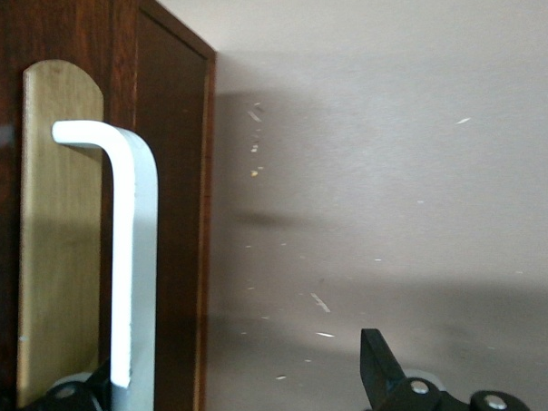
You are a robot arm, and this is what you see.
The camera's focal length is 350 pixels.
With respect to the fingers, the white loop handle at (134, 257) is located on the left.
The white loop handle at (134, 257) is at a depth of 0.11 m.
